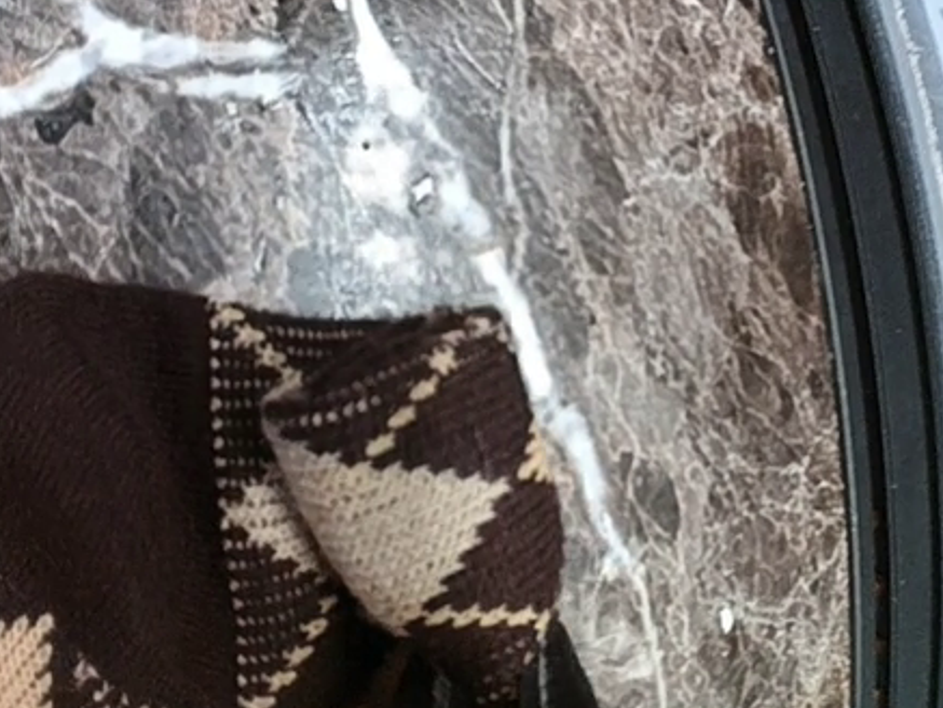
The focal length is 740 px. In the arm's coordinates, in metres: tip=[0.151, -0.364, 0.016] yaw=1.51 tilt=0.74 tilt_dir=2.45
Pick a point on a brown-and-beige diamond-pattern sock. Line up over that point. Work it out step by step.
Brown-and-beige diamond-pattern sock: at (208, 536)
Where the gripper would land: (468, 636)
Offset right in the image ≈ -0.038 m
Offset up in the image ≈ 0.021 m
Image right, in the arm's axes = (cos(yaw), sin(yaw)) = (cos(1.51), sin(1.51)) = (0.061, 0.998)
Image up, in the arm's axes = (-sin(yaw), cos(yaw)) = (-0.998, 0.061)
Move = offset right × image right + offset up × image up = -0.038 × (0.061, 0.998) + 0.021 × (-0.998, 0.061) = (-0.023, -0.037) m
New position = tip + move = (0.151, -0.364) + (-0.023, -0.037) = (0.128, -0.401) m
Length of the move = √((-0.023)² + (-0.037)²) = 0.044 m
Lined up before moving (within 0.02 m)? 0.044 ≥ 0.02, so no
